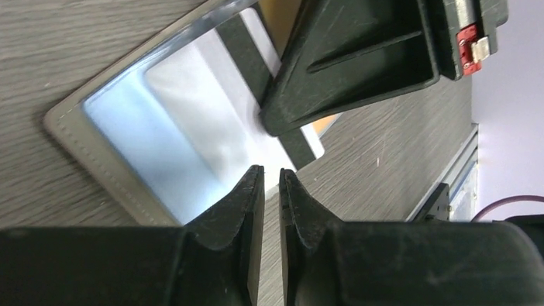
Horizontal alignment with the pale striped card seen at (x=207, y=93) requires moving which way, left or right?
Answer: left
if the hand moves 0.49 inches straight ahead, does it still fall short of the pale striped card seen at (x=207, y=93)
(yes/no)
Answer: yes
